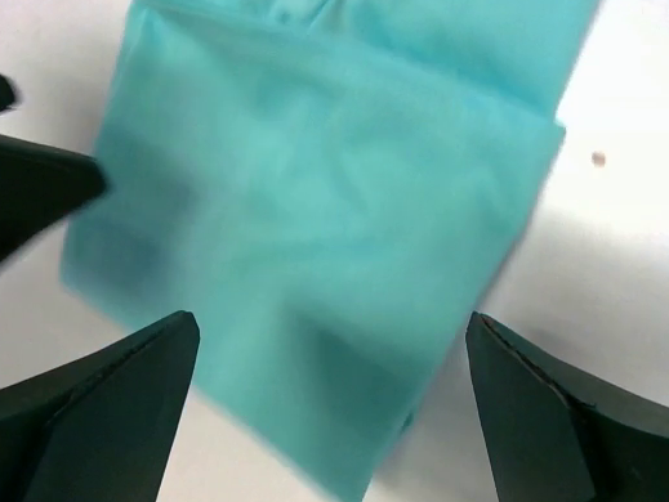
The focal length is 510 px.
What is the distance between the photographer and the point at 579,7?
18.7 centimetres

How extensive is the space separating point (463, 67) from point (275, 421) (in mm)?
179

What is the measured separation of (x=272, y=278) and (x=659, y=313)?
6.43 inches

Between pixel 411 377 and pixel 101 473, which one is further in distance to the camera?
pixel 411 377

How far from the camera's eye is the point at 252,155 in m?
0.24

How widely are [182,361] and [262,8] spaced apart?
17.5 centimetres

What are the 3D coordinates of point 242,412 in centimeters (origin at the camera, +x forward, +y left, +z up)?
(24.6, 4.5, -7.9)

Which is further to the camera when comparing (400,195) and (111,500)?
(400,195)

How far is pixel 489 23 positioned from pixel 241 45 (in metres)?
0.11

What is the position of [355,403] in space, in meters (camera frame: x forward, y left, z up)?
(0.224, -0.009, -0.069)

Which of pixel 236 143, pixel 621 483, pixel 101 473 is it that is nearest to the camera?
pixel 621 483

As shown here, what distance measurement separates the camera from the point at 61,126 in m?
0.30

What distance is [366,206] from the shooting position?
0.735ft

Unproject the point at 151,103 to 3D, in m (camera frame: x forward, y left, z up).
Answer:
(0.269, 0.095, 0.077)

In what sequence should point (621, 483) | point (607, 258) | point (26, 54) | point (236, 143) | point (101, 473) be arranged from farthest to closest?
1. point (26, 54)
2. point (236, 143)
3. point (607, 258)
4. point (101, 473)
5. point (621, 483)

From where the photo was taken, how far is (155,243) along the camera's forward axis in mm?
271

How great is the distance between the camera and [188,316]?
0.476 feet

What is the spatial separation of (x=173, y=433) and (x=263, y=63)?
0.560 feet

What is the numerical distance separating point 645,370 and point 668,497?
157 millimetres

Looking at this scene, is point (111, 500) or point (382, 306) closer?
point (111, 500)

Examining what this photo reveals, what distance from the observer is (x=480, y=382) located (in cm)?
13.6

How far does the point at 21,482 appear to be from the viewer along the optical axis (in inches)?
2.82

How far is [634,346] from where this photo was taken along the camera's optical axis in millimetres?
189
